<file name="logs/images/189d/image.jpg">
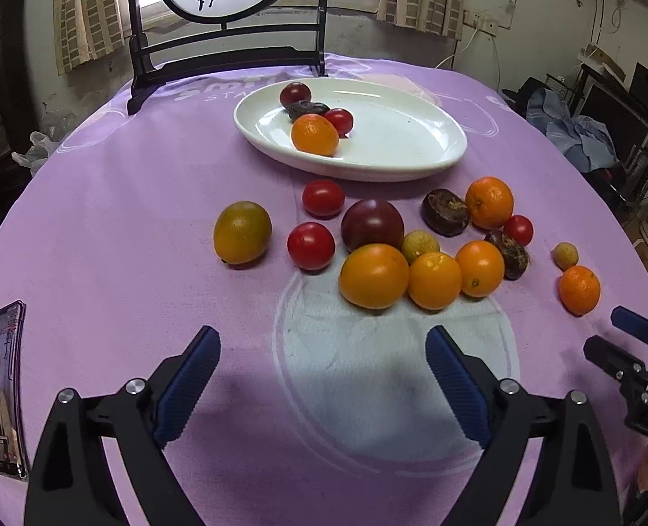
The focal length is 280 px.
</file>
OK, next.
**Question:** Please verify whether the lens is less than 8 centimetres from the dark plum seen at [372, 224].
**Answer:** No.

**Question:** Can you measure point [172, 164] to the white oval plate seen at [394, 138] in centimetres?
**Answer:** Just about 24.3 centimetres.

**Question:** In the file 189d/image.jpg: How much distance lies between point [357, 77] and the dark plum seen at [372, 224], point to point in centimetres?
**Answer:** Estimated: 39.7 centimetres.

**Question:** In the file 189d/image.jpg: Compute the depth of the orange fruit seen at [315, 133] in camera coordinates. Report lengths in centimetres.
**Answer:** Looks like 22.2 centimetres.

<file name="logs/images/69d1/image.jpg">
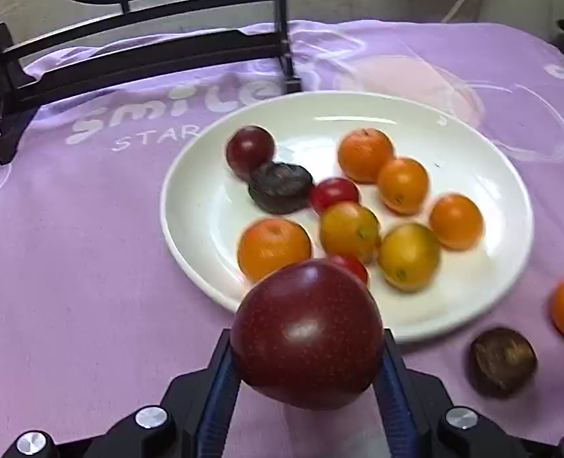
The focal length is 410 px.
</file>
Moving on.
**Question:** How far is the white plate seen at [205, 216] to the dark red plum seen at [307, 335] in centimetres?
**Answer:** Somewhere around 20.3 centimetres.

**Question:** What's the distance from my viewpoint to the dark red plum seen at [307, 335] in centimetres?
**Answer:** It's about 9.6 centimetres away.

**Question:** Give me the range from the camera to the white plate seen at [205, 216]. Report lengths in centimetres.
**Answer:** 28.6 centimetres.

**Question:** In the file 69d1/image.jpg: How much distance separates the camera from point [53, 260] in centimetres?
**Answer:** Around 27.6 centimetres.

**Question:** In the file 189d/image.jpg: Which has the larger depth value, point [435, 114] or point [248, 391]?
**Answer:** Point [435, 114] is deeper.

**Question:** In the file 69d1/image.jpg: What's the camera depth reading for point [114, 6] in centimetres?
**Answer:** 89.1 centimetres or so.

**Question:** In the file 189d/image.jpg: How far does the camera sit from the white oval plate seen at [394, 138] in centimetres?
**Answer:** The depth is 28.5 centimetres.

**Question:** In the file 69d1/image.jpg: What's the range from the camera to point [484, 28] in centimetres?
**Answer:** It's 53.7 centimetres away.

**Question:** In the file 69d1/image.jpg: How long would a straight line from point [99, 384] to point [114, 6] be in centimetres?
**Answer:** Approximately 101.5 centimetres.

